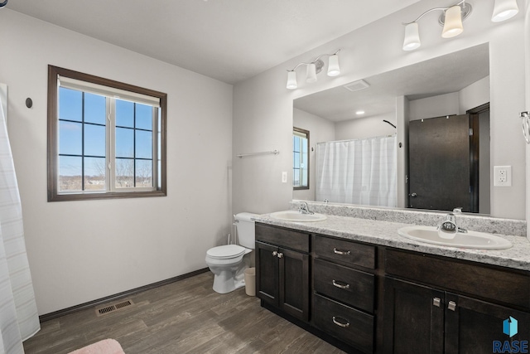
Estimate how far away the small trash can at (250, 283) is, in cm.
251.4
